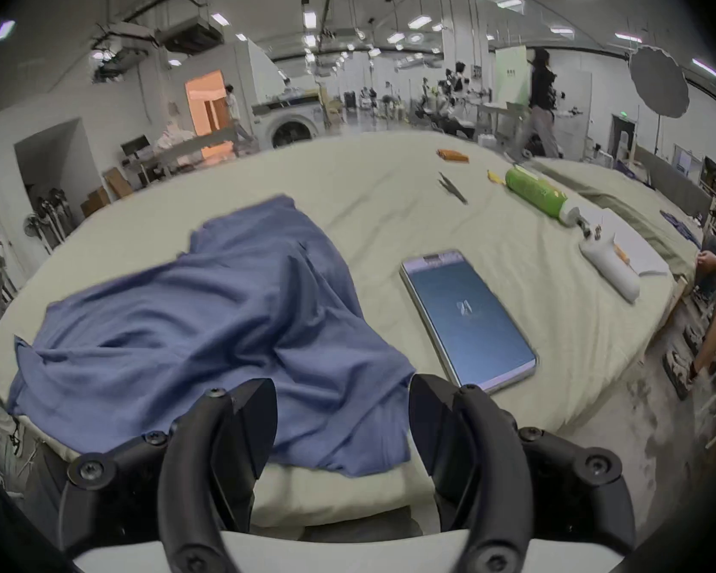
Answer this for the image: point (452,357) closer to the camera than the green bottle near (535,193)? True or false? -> true
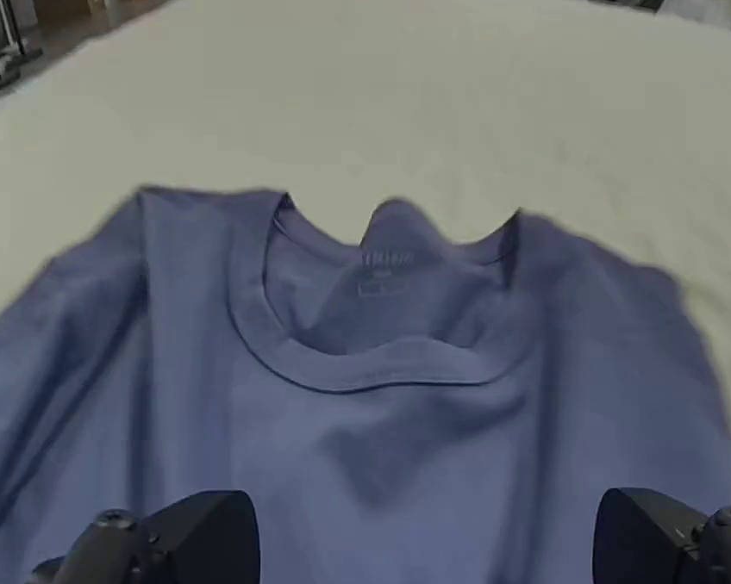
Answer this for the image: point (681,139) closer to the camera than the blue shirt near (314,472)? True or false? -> false
